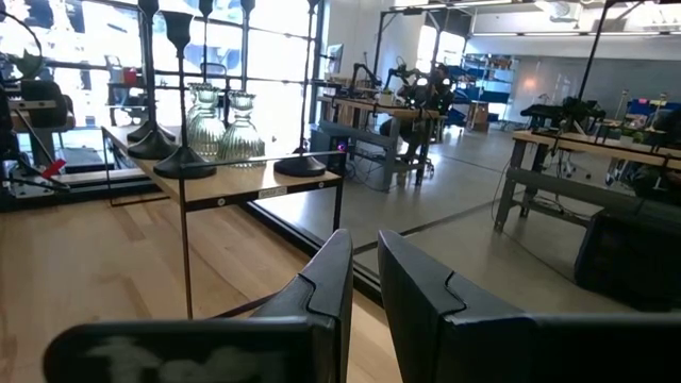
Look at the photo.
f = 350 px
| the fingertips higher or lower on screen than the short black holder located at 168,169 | Lower. |
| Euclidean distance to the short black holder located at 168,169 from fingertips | 34 centimetres. |
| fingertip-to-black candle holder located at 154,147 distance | 42 centimetres. |
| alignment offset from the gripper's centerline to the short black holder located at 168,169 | Left by 20 centimetres, down by 6 centimetres. |
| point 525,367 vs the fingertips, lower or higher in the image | Lower. |
